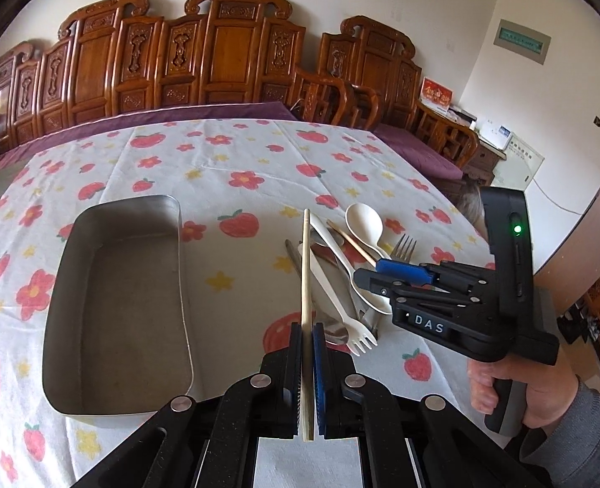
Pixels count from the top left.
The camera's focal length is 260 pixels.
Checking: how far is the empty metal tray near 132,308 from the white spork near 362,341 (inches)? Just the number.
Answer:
8.6
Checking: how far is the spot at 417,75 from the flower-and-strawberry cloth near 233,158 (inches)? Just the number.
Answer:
60.5
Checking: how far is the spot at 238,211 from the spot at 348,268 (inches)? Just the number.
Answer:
6.2
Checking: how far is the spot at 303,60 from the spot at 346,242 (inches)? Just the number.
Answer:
48.9
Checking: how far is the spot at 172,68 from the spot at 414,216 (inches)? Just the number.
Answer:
47.1
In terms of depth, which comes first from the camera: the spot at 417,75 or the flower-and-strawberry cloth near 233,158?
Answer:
flower-and-strawberry cloth near 233,158
